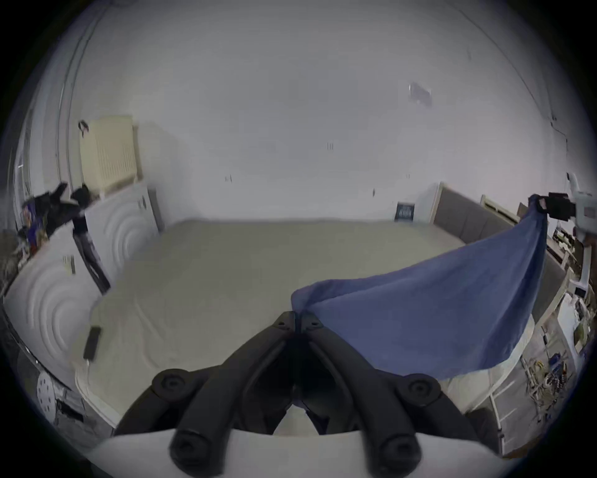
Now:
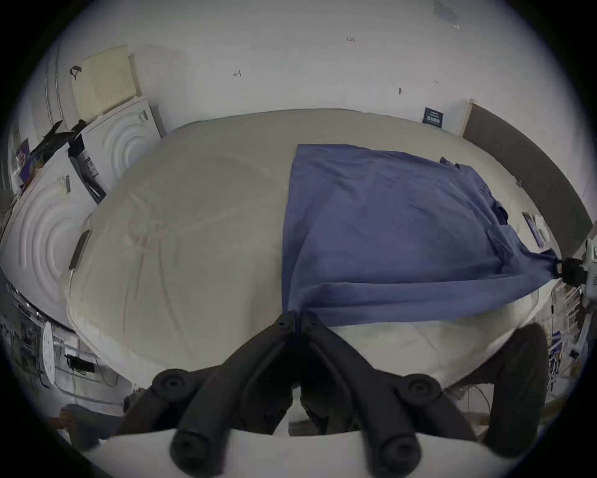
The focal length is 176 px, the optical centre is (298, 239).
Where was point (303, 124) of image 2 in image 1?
[285, 252]
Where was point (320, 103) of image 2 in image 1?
[301, 213]
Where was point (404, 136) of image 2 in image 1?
[373, 255]
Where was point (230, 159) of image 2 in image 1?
[224, 301]
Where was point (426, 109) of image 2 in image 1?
[398, 204]
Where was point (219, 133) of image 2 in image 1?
[212, 252]
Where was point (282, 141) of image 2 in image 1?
[265, 281]
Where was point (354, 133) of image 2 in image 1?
[327, 265]
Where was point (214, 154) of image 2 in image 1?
[209, 288]
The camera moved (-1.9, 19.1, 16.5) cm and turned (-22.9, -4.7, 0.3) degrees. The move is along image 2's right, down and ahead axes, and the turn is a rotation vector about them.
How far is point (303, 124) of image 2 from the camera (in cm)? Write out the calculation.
Match in image 1: (285, 252)
Lens distortion: too large to triangulate
Depth ≈ 59.5 cm
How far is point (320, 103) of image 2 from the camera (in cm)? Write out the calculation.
Match in image 1: (301, 213)
Lens distortion: too large to triangulate
Depth ≈ 83.9 cm
